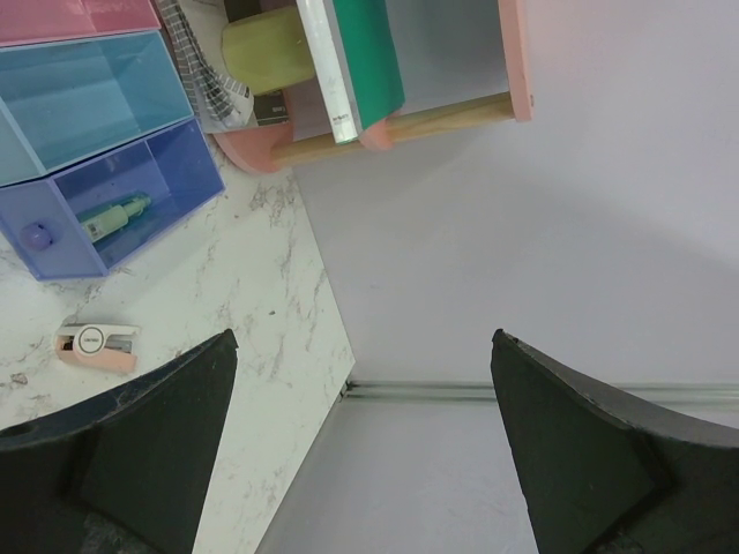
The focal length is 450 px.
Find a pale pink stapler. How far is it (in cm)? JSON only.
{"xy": [104, 346], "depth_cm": 37.0}
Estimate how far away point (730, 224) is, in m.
0.559
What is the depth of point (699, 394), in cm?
66.5
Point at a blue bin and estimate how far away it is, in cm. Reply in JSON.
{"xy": [77, 98], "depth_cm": 38.5}
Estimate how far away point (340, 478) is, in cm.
71.4
